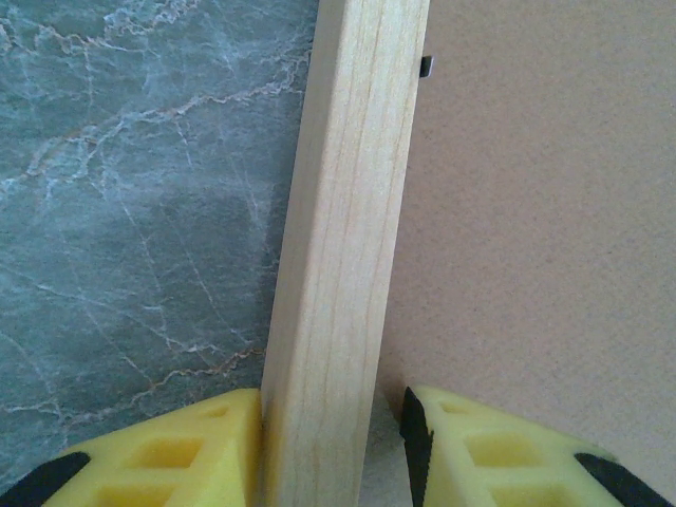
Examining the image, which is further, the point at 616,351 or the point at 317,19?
the point at 616,351

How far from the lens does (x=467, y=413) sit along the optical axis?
76 mm

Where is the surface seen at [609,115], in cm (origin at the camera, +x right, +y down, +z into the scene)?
(9.2, -4.6, 13.6)

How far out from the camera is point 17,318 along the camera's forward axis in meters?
0.085

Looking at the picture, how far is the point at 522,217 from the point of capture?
0.126 m

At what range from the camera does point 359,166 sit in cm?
8.5

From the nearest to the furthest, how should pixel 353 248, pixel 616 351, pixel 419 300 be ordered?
pixel 353 248 < pixel 419 300 < pixel 616 351

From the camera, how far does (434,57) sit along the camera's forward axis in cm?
11.5

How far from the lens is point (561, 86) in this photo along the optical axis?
130mm

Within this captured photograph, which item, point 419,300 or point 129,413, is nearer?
point 129,413

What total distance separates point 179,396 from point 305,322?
39 millimetres

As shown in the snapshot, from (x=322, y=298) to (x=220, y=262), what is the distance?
0.030 metres

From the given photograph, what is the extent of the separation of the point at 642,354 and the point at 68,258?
176 mm

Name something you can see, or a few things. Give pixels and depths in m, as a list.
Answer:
- backing board (539,243): 0.128 m

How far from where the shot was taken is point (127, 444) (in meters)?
0.067

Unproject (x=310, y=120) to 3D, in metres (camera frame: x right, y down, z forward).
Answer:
(-0.005, -0.031, 0.095)

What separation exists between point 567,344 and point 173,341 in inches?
4.65

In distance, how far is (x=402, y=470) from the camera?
0.115 metres
